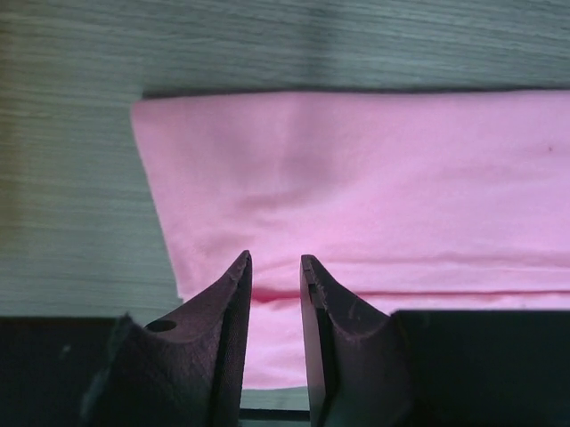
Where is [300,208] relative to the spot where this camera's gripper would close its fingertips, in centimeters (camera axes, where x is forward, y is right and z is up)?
(4.4, 1.1, 2.2)

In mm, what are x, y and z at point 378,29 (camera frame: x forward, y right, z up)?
(142, 38, 76)

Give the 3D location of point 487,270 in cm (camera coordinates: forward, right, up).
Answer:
(22.6, 13.1, -3.6)

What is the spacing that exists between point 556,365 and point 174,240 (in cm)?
19.5

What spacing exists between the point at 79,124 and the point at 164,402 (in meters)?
0.158

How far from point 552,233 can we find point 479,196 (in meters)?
0.060

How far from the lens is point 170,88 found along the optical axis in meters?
0.154

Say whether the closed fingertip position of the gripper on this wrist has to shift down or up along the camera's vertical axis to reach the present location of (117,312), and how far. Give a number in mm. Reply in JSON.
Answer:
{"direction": "down", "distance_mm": 49}

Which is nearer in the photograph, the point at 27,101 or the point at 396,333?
the point at 396,333

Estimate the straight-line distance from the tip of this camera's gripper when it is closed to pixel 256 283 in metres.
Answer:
0.083

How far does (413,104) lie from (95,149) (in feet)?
0.502

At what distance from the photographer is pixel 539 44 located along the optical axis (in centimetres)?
14.7

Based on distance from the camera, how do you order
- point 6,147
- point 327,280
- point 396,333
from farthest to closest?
point 6,147
point 327,280
point 396,333

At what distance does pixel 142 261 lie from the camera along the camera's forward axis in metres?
0.213

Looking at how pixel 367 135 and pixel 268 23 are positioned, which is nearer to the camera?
pixel 268 23

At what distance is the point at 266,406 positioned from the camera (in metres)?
0.326

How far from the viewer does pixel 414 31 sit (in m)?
0.143

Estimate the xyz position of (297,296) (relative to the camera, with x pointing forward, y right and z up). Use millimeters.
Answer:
(235, 8, -54)

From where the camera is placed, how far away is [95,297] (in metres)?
0.231

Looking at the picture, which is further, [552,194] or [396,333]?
[552,194]

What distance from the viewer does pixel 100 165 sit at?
175 millimetres

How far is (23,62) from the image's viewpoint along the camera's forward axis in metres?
0.146

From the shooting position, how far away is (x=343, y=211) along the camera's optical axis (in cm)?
19.5

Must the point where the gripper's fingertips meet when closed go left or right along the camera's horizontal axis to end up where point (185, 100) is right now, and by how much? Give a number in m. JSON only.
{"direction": "left", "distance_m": 0.042}

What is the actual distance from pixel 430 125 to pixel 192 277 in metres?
0.162

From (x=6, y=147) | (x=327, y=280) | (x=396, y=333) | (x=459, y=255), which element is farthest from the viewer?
(x=459, y=255)
